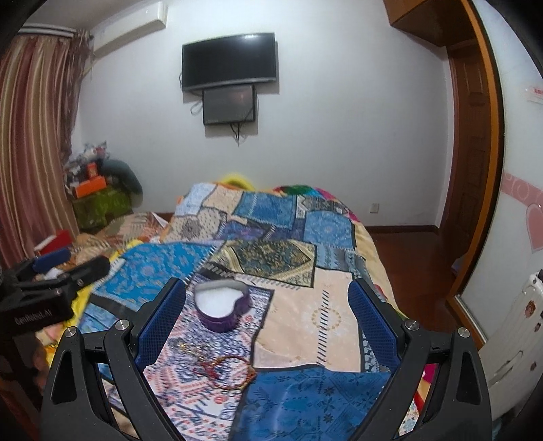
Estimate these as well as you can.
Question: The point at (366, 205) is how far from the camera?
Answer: From the look of it, the point at (366, 205) is 5.5 ft from the camera.

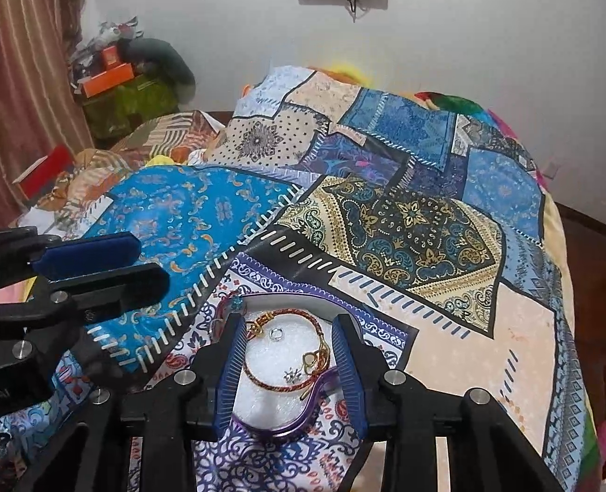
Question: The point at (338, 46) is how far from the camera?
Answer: From the look of it, the point at (338, 46) is 3.7 ft from the camera.

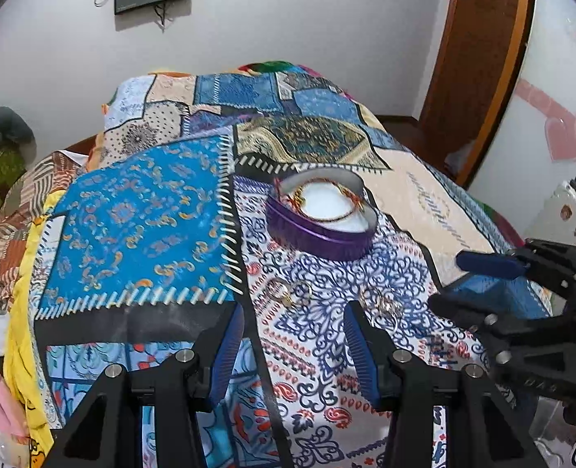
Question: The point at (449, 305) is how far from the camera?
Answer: From the look of it, the point at (449, 305) is 0.4 ft from the camera.

